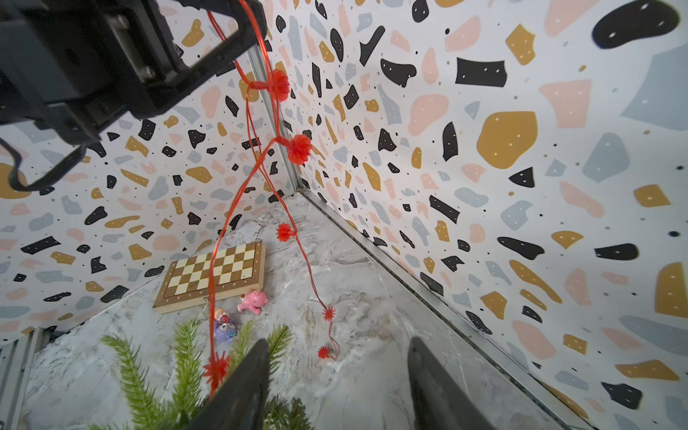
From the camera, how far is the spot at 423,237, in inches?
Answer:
17.9in, roughly.
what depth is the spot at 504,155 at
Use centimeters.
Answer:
Its depth is about 26.9cm.
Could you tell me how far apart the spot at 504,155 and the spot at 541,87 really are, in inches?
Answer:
They're about 2.7in apart.
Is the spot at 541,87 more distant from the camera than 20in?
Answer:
No.
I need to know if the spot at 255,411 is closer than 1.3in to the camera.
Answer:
No.
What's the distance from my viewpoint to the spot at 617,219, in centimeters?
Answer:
It's about 21.8cm away.
